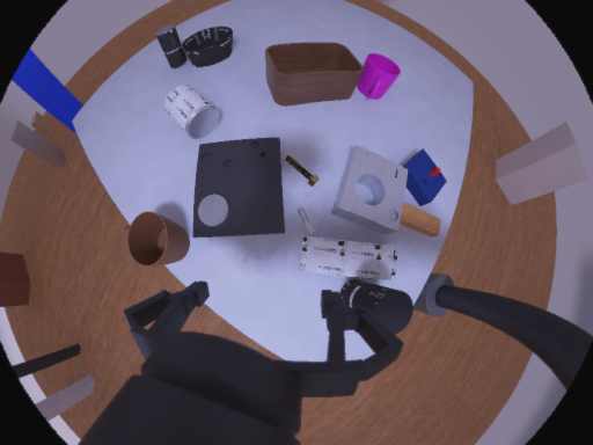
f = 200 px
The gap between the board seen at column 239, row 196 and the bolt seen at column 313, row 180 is 0.6 cm.
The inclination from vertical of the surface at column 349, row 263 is 77°.
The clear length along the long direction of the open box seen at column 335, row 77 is 17.5 cm.
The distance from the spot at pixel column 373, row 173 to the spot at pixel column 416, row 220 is 12.2 cm.
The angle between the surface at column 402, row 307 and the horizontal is 0°.
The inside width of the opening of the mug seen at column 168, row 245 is 7.3 cm.
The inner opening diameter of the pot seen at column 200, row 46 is 13.6 cm.
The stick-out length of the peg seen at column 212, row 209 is 1.1 cm.
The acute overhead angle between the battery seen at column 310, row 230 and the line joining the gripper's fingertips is 63°.
